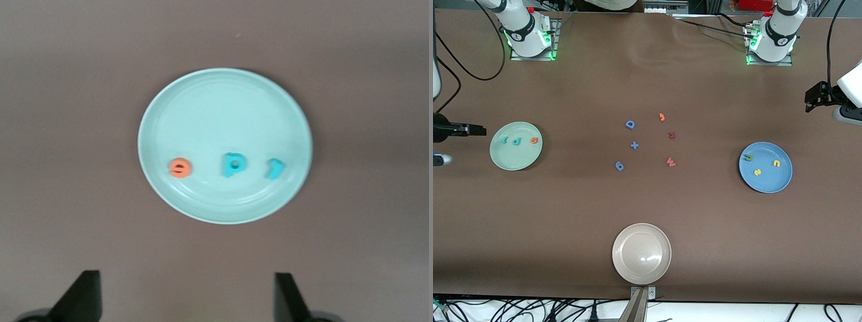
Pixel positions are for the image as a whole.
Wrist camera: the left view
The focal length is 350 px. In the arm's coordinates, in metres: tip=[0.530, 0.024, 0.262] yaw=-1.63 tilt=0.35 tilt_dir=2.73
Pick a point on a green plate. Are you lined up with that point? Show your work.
Green plate: pixel (225, 144)
Where the gripper would land: (229, 111)
Offset right in the picture ~ -0.005 m
Offset up in the picture ~ -0.042 m
Picture right, in the arm's axes = (cos(yaw), sin(yaw)) = (cos(-1.63), sin(-1.63)) = (-0.059, -0.998)
Picture up, in the arm's axes = (-sin(yaw), cos(yaw)) = (0.998, -0.059)
Move = offset right * picture right + offset up * picture up = -0.005 * (-0.059, -0.998) + (-0.042) * (0.998, -0.059) = (-0.042, 0.007) m
Goal = tip + move = (0.530, 0.024) + (-0.042, 0.007) = (0.488, 0.031) m
Distance to move = sqrt((-0.042)**2 + 0.007**2) = 0.043 m
Lined up (within 0.02 m)? 0.043 >= 0.02, so no
